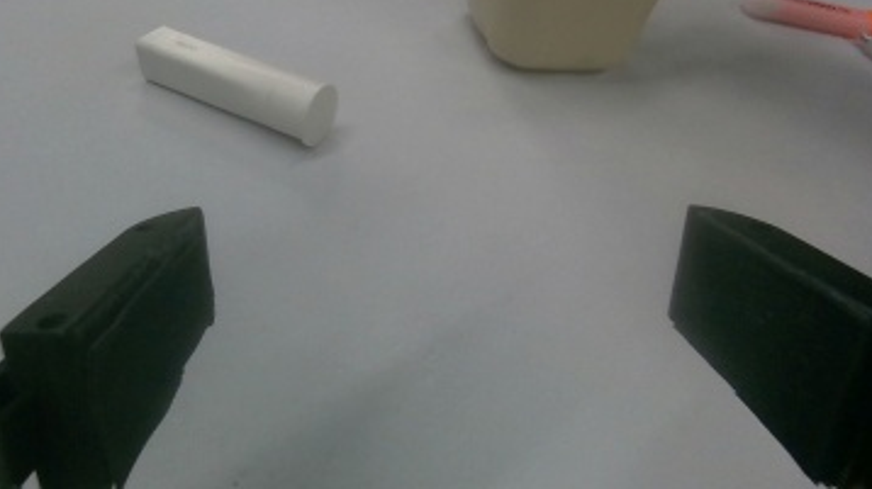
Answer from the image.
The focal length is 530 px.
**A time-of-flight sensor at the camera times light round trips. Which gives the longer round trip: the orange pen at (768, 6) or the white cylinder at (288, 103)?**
the orange pen

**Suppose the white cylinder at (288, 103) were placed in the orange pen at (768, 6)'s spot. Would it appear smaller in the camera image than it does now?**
yes

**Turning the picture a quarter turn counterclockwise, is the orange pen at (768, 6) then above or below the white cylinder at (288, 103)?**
above

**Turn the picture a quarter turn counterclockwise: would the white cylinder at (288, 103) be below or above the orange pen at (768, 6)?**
below

